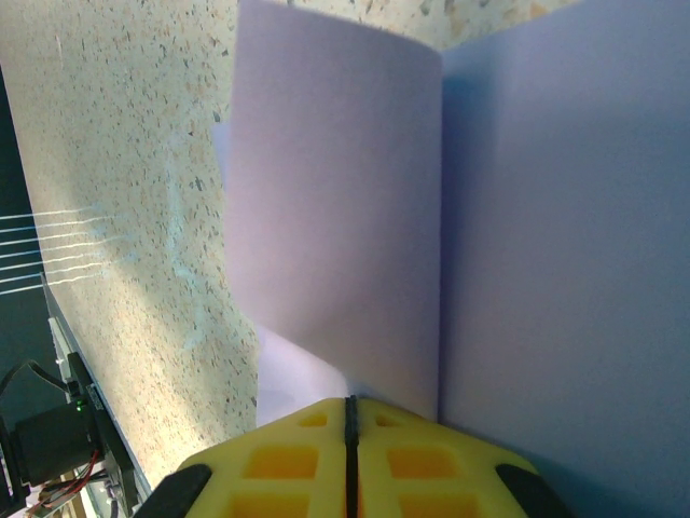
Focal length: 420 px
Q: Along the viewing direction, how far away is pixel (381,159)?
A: about 6.4 centimeters
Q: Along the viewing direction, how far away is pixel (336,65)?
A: about 6.1 centimeters
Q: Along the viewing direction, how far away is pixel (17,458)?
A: about 37.2 centimeters
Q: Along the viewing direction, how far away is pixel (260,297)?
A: about 7.4 centimeters
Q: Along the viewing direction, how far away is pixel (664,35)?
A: about 4.4 centimeters
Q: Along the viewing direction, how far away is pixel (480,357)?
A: about 7.0 centimeters
